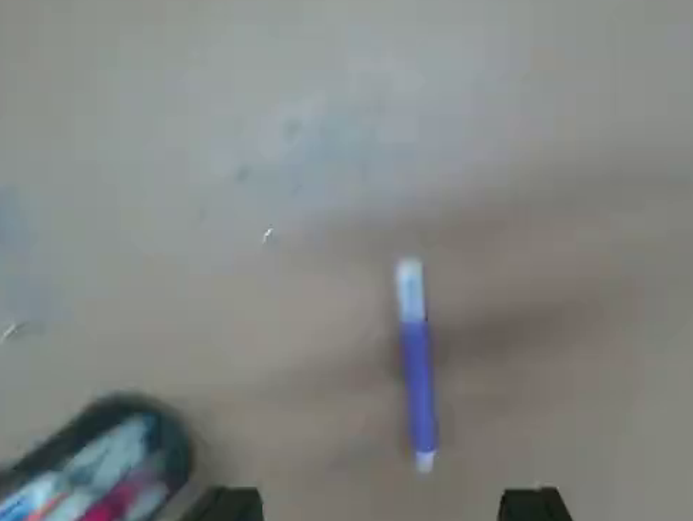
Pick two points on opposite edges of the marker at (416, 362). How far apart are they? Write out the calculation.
True span ≈ 14.6 cm
Edge pixels: (407, 257), (427, 472)
Span in the image = √((427 - 407)² + (472 - 257)²) = 216 px
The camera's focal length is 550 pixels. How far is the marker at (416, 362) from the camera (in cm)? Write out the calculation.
Depth = focal length × true span / span in the image = 550 × 14.6 / 216 = 37.2 cm
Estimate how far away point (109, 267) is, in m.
0.33
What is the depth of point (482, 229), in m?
0.33
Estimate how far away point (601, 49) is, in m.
0.30
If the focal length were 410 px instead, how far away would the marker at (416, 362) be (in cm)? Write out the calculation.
Depth = focal length × true span / span in the image = 410 × 14.6 / 216 = 27.7 cm
